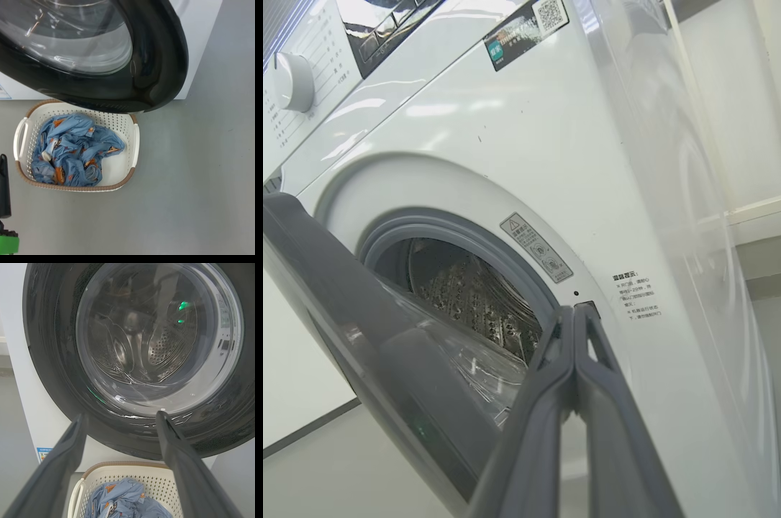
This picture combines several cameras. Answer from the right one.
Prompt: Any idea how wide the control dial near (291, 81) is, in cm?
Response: 3.6 cm.

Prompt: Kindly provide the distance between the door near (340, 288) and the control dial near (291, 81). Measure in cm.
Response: 27.1 cm.

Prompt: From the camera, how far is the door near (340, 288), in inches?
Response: 6.9 in.

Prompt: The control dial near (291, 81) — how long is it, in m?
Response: 0.051 m.

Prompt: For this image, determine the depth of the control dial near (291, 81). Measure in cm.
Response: 32.0 cm.

